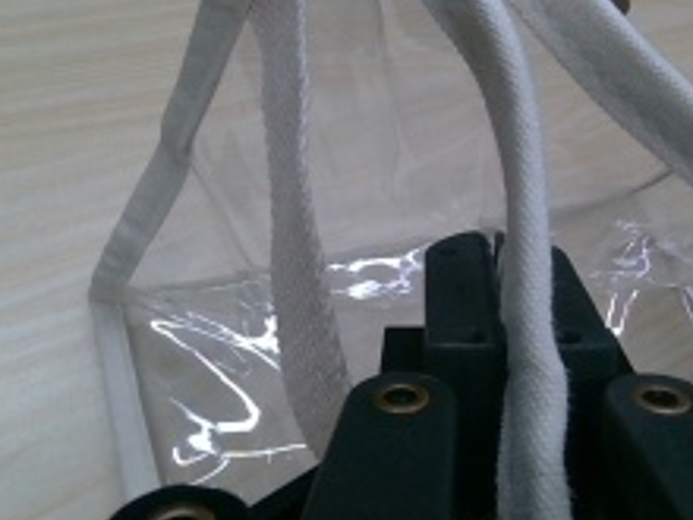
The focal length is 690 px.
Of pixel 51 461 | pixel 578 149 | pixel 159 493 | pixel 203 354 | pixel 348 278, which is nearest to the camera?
pixel 159 493

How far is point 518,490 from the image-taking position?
0.251 ft

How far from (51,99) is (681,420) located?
0.29m

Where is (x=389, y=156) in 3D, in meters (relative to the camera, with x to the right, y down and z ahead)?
(0.020, -0.048, 0.317)

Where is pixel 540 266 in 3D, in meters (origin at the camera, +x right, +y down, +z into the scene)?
(0.025, 0.001, 0.085)

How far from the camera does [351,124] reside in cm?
32.2

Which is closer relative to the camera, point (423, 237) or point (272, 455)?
point (272, 455)

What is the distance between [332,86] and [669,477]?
0.952 ft

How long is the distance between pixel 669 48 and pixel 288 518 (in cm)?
39.5

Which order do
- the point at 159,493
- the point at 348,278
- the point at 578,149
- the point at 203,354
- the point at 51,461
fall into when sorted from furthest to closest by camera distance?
the point at 578,149 → the point at 348,278 → the point at 203,354 → the point at 51,461 → the point at 159,493

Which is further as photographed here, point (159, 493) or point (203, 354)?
point (203, 354)

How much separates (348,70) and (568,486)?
0.927ft

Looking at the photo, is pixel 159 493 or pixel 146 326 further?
pixel 146 326

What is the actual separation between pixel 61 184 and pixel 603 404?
25.7 cm

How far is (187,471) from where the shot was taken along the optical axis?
23.9 cm

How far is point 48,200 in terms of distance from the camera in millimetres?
279

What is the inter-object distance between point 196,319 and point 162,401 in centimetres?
3.2

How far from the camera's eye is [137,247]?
0.26 m

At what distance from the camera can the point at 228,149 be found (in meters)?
0.30

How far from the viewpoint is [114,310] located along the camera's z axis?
262mm

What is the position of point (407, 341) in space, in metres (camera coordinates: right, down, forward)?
(0.009, 0.011, 0.094)

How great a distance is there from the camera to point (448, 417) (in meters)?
0.07

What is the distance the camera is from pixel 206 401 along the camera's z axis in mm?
250
